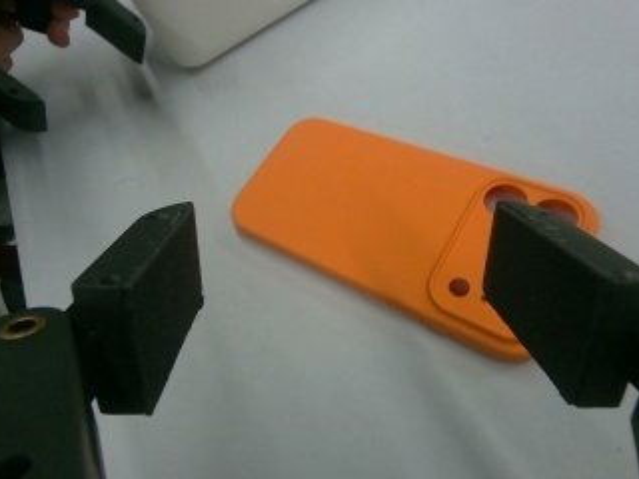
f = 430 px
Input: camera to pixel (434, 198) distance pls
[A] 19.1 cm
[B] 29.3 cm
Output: A
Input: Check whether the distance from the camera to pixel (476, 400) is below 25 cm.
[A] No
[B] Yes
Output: B
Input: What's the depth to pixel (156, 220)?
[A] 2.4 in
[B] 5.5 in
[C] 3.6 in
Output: C
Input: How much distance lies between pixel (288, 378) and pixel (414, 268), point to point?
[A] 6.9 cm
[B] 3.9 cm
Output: A
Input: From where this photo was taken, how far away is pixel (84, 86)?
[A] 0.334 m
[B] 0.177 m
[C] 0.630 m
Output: A
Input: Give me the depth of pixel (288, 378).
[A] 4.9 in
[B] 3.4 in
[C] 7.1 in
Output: C
